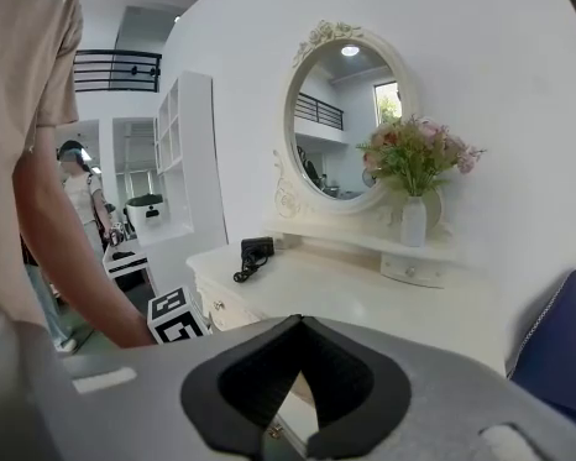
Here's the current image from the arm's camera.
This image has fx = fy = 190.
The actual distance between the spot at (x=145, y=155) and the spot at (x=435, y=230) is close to 450 cm.
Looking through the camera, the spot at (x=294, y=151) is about 73 cm away.
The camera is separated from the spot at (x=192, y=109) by 108 cm.
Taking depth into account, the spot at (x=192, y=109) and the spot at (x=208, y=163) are 40 cm apart.
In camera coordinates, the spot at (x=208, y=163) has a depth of 124 cm.
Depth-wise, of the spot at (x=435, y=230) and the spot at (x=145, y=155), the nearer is the spot at (x=435, y=230).
